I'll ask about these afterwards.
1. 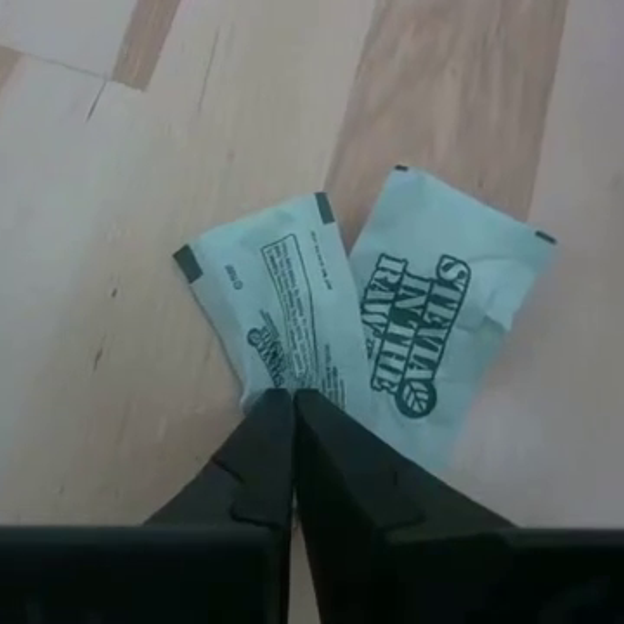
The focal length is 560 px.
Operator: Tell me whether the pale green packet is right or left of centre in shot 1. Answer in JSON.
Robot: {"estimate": "right"}
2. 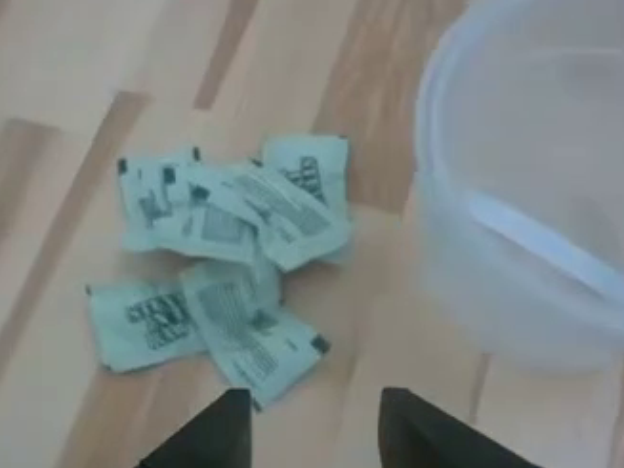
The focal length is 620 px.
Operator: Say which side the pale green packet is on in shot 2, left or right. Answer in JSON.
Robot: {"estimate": "left"}
